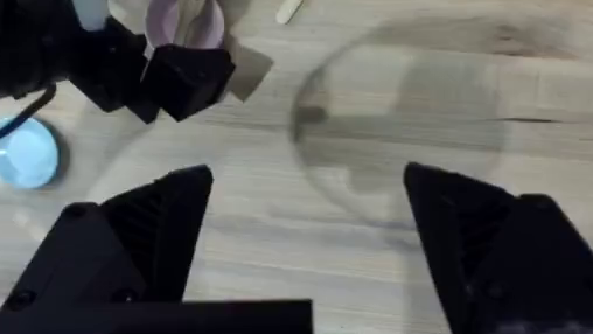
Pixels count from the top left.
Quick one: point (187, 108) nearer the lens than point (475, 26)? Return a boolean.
true
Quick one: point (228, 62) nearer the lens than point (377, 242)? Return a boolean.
true
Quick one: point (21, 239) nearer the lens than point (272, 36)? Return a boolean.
false
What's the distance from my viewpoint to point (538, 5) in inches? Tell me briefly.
The depth is 14.7 inches.
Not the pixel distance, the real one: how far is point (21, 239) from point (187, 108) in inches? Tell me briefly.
Somewhere around 12.3 inches.
